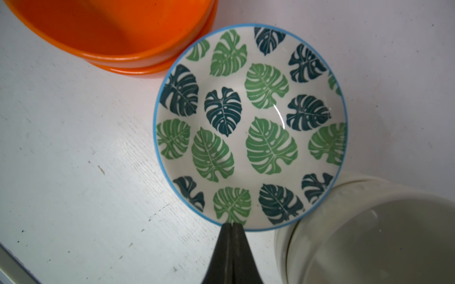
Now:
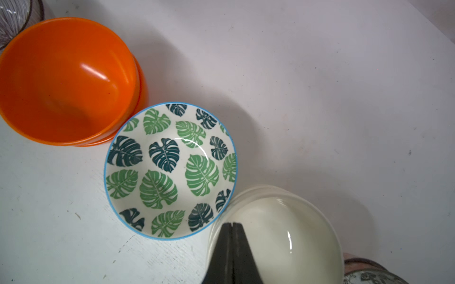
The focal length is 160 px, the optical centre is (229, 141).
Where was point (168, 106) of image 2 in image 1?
[257, 31]
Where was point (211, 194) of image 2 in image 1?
[285, 174]
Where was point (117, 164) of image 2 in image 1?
[171, 109]
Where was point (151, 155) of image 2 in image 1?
[205, 108]
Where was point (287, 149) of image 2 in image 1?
[369, 132]
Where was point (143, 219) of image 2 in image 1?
[201, 193]
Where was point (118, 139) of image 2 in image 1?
[177, 70]
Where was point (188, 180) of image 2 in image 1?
[249, 151]
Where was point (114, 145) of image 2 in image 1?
[171, 77]
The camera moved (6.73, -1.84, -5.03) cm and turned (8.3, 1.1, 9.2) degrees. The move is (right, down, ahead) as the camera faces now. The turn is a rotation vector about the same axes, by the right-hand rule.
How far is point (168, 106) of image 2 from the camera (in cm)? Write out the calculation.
Same point in image 1: (257, 31)
Lens distortion: small, but non-square pixels can throw off triangulation
Estimated depth: about 16.2 cm
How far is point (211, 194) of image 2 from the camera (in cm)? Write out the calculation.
Same point in image 1: (285, 174)
Lens distortion: small
Corrected for the turn = (285, 174) rotated by (-8.3, -1.1, -9.2) degrees = (290, 189)
Shift in x = 290 - 211 = 79 px
Pixels from centre = 290 - 229 = 61 px
Depth = (focal length * move right - pixels from centre * move ahead) / shift = (160 * 6.73 - 61 * (-5.03)) / 79 = (1076.8 - (-306.83)) / 79 = 1383.63 / 79 = 17.5 cm
